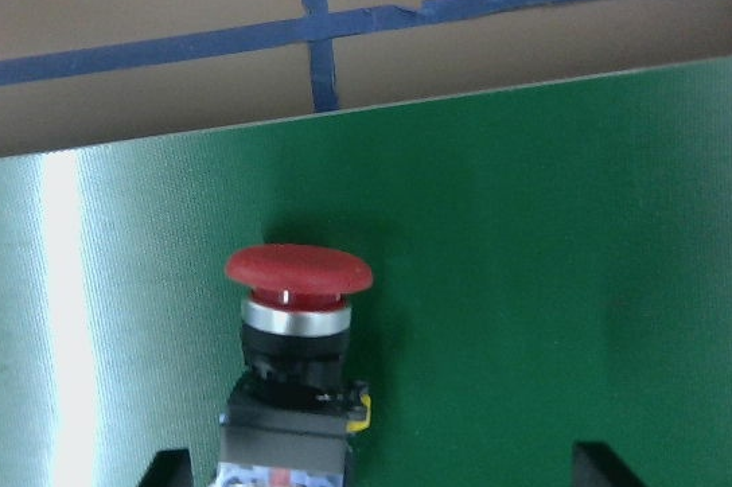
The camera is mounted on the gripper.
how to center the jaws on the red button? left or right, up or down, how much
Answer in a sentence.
Move 0.9 in to the left and 1.8 in up.

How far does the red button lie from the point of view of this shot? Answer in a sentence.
That's 6.3 in.

